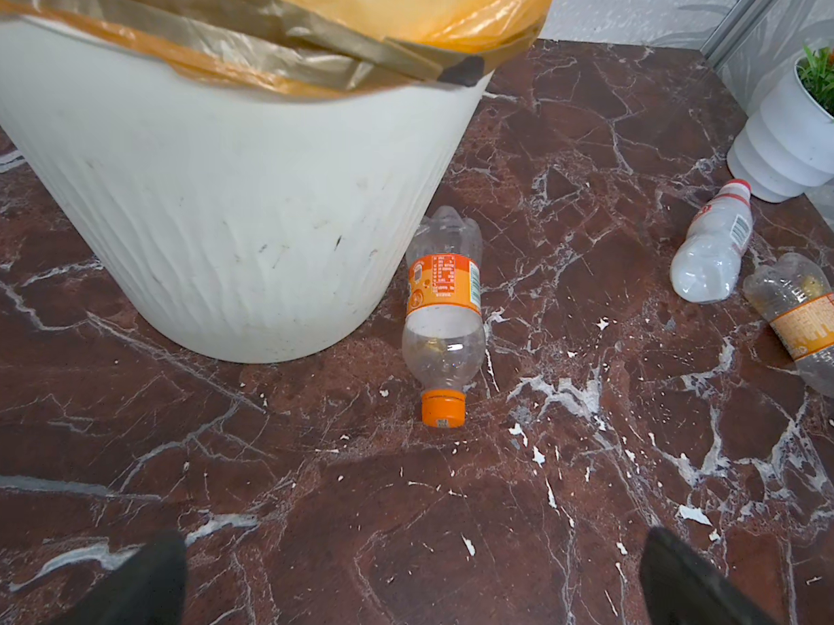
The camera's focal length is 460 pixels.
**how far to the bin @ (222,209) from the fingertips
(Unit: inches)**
approximately 5.3 inches

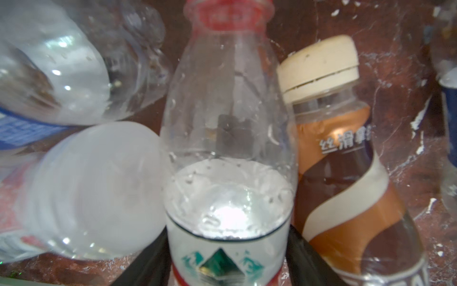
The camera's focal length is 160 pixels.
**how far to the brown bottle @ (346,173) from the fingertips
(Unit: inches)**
approximately 2.7 inches

